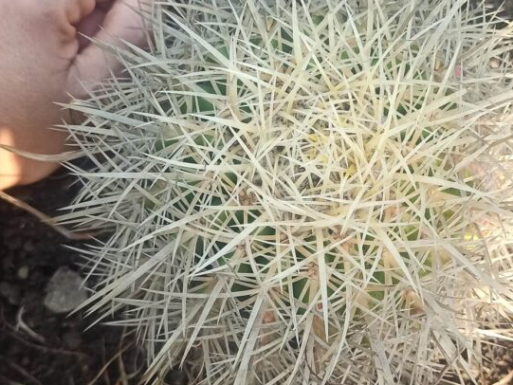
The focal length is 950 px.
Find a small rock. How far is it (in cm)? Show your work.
Location: (64, 291)
Endpoints: (56, 313), (72, 270)
Span in pixels = sqrt((72 - 56)**2 + (313 - 270)**2) = 46 px
Physical span ~ 2.0 cm
Distance from the camera = focal length * physical span / span in pixels = 950 * 2.0 / 46 = 41.3 cm
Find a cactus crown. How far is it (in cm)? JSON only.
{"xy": [319, 178], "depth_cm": 28.6}
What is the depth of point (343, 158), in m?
0.283
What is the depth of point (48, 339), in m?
0.410
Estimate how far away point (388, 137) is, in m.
0.283
